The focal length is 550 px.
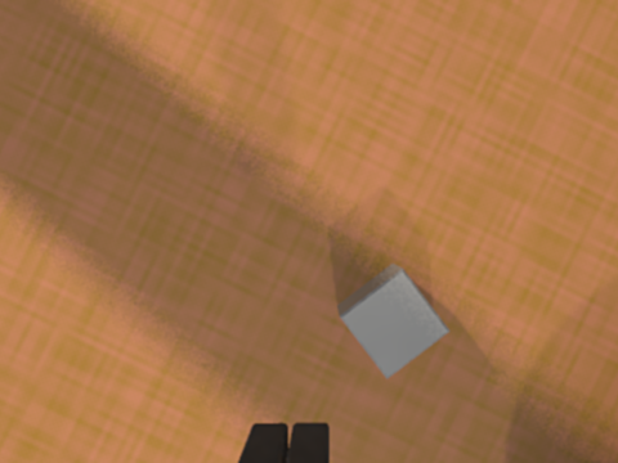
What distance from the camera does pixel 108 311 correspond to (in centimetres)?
22.1

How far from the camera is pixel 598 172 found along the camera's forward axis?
21.7 centimetres

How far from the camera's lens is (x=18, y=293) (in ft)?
0.728

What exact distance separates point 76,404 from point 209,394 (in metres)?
0.052

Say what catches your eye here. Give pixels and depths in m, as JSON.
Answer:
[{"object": "cube", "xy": [392, 319], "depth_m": 0.191}]

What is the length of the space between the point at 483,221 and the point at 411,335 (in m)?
0.060

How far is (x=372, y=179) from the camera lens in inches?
8.63

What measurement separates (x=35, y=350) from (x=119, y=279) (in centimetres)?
4.3

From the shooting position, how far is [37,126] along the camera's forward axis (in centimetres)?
22.1

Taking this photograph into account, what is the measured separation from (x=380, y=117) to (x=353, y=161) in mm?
21

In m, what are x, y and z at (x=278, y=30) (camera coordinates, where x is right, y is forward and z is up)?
(-0.012, 0.219, 0.080)

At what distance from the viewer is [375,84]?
21.9 centimetres

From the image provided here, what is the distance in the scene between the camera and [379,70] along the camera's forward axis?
219mm

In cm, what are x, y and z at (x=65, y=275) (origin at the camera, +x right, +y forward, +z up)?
(-9.6, 22.2, -1.8)

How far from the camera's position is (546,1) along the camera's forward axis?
217 mm
